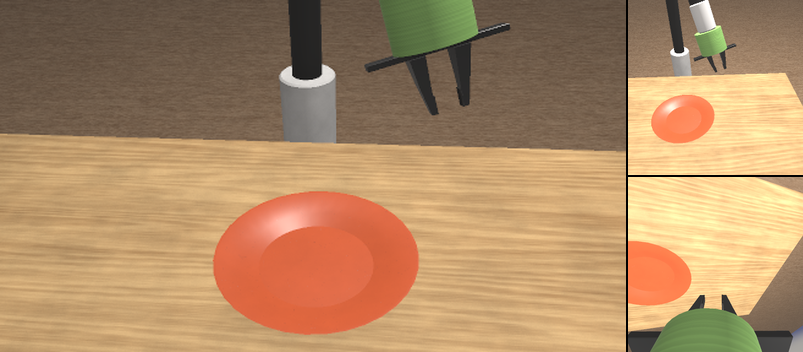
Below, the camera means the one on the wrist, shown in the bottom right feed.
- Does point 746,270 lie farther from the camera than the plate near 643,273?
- Yes
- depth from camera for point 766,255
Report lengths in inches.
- Approximately 11.9 inches
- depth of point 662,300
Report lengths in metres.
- Approximately 0.301 metres
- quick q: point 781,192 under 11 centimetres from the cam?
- No
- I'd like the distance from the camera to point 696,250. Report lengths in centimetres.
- Approximately 24.6 centimetres
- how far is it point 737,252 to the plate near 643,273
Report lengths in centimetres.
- Approximately 24.1 centimetres
